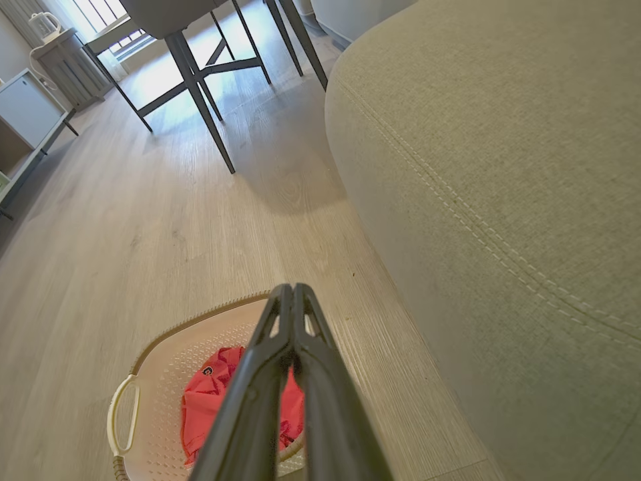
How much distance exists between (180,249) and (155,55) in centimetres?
232.2

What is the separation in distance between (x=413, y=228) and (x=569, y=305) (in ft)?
0.410

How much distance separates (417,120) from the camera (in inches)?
11.46

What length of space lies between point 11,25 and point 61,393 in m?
2.940

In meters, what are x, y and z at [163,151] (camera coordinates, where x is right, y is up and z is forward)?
(-0.699, 0.399, 1.397)

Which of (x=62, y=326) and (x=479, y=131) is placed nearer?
(x=479, y=131)

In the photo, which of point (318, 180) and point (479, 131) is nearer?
point (479, 131)

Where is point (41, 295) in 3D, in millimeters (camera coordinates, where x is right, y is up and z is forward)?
(-936, -186, 1009)

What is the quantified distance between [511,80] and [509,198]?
0.096 meters

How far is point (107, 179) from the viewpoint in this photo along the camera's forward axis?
144.6cm

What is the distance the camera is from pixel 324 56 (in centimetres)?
134.4

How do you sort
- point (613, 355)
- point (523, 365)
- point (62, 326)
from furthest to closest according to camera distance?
point (62, 326) → point (523, 365) → point (613, 355)

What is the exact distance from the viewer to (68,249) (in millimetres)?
1151

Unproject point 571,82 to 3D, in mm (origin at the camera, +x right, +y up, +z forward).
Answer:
(158, 100, 217)

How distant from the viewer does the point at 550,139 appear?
0.684 feet

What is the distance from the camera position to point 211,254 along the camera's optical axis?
0.816 metres

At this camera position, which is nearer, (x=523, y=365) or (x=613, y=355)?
(x=613, y=355)

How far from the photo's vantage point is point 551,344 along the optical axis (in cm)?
18.8

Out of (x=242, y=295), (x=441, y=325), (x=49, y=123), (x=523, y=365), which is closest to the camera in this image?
(x=523, y=365)

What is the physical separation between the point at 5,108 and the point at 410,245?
2.341 m

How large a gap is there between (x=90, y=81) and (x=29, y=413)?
2486 mm

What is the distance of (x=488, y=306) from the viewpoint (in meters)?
0.220

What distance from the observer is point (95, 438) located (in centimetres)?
57.3
